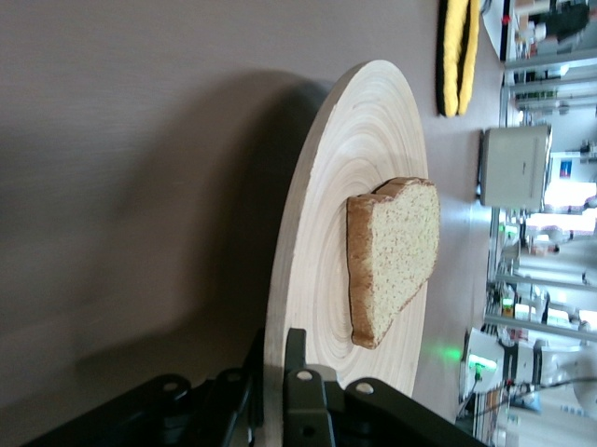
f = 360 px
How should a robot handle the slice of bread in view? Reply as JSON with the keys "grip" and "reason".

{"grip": "gentle, light pressure", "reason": "it is soft and can be crushed or torn"}

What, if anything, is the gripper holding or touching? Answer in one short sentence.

The gripper is holding the edge of a round wooden plate.

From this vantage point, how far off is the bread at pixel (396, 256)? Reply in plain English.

The bread at pixel (396, 256) is at a depth of 26.9 centimeters.

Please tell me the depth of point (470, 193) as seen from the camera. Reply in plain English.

The photo places point (470, 193) at a depth of 97.9 centimeters.

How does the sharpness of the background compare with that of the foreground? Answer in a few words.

Background blurrier than the foreground.

